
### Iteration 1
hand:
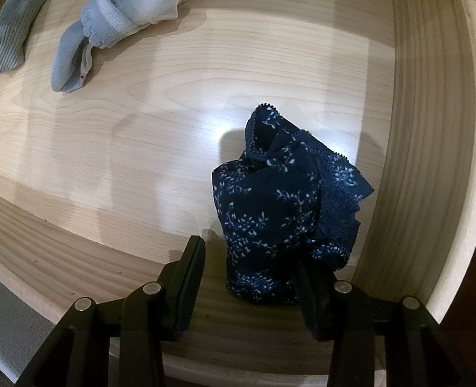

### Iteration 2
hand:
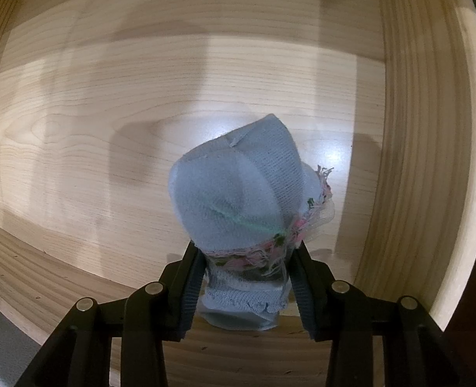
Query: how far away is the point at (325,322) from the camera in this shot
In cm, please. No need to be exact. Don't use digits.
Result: Six centimetres
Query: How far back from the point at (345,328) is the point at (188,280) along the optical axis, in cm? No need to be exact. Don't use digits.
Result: Three centimetres
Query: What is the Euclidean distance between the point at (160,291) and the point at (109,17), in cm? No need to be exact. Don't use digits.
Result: Sixteen centimetres
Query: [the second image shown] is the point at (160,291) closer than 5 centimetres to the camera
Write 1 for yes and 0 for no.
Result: 0
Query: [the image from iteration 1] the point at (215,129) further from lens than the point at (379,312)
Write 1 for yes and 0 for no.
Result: 1
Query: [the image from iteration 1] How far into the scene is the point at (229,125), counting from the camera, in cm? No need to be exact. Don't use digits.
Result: Eleven centimetres
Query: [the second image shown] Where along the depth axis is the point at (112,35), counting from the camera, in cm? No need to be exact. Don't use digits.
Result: Eleven centimetres
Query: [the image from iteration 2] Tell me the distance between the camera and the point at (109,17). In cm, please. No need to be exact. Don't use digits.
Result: Eleven centimetres
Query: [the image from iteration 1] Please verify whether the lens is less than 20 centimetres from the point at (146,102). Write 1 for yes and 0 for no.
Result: 1
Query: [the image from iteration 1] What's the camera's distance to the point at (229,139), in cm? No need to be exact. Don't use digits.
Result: Eleven centimetres
